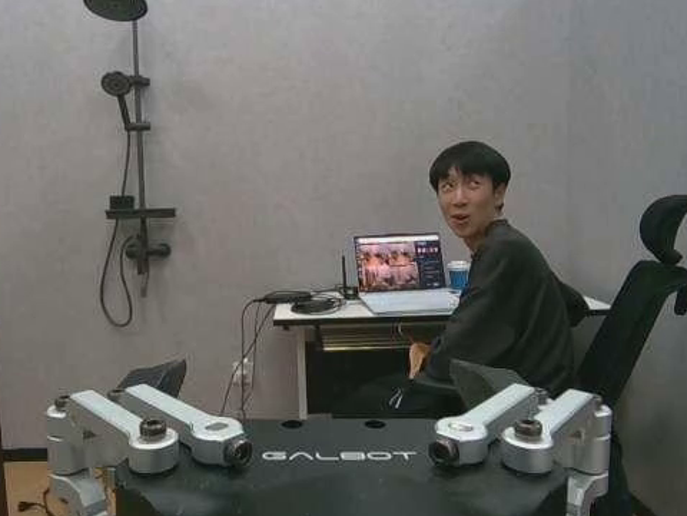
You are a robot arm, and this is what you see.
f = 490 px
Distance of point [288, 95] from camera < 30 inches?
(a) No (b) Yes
a
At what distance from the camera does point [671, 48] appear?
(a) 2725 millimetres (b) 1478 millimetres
b
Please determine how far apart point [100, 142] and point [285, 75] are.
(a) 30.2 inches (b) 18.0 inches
a
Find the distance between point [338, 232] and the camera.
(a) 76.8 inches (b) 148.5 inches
a
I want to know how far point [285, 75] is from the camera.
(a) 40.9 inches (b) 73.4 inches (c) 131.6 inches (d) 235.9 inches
b
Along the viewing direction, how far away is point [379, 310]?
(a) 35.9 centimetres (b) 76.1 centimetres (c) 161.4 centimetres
c
